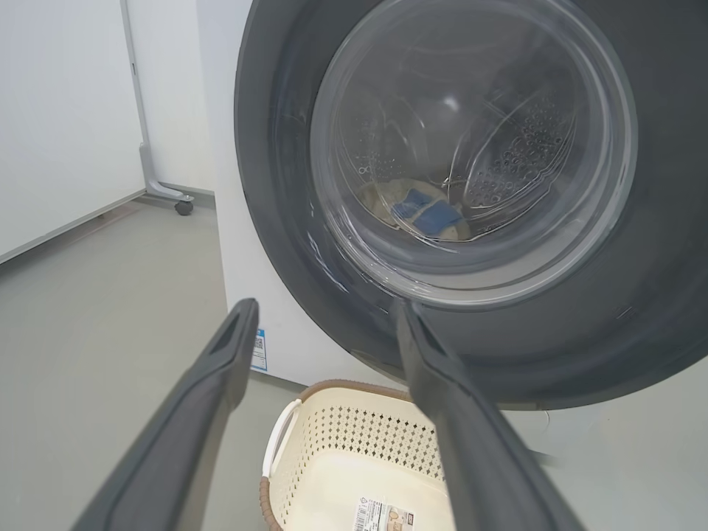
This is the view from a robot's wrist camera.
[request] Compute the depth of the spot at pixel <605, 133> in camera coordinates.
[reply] ~0.354m
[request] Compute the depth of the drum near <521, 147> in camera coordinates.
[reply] ~0.402m
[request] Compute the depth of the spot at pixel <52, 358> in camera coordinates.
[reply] ~0.687m
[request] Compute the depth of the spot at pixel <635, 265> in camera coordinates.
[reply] ~0.369m
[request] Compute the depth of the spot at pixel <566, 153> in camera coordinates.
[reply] ~0.383m
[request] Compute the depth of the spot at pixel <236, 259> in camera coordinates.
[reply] ~0.543m
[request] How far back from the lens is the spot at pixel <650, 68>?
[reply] ~0.308m
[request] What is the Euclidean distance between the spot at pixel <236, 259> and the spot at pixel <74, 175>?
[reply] ~0.828m
